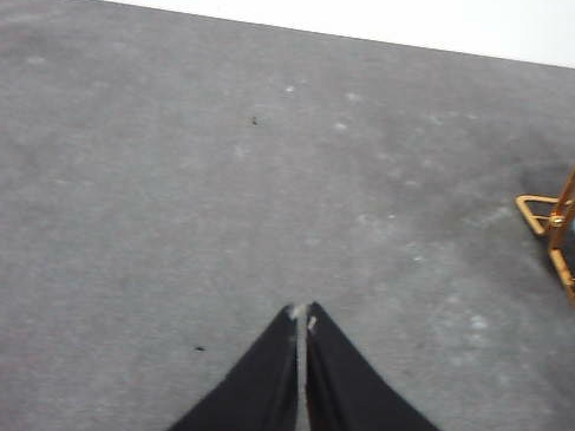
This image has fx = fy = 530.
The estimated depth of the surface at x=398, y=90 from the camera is 57.4cm.
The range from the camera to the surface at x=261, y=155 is 42.2cm.
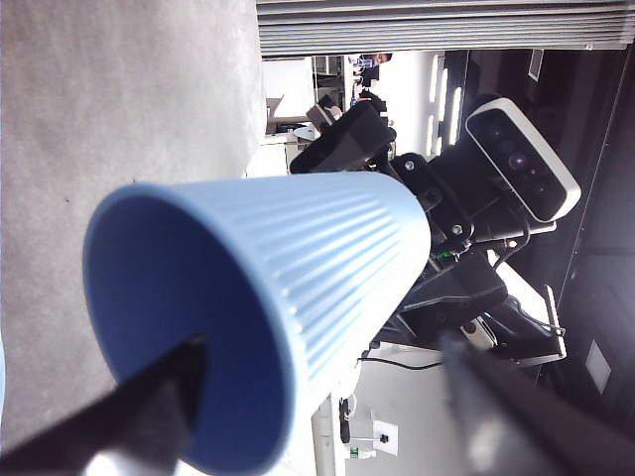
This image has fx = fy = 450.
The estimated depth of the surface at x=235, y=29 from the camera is 66.3cm.
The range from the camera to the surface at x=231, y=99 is 64.4cm.
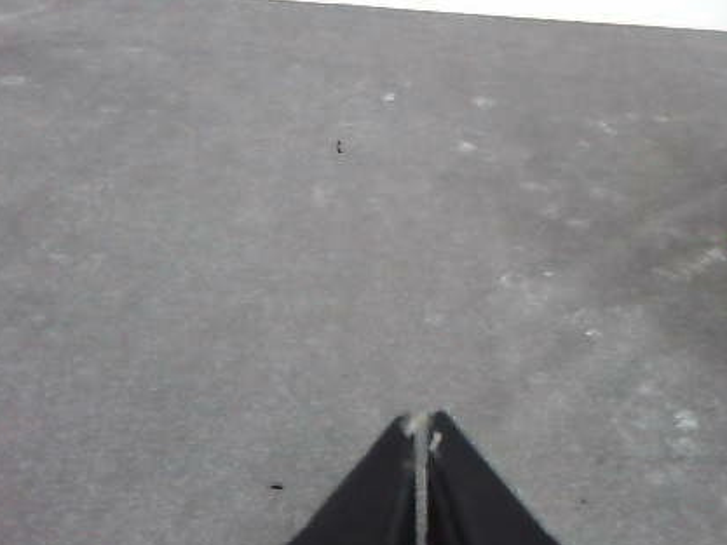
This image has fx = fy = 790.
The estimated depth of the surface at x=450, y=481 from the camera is 9.8cm.
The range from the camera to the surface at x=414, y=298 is 35.2cm.
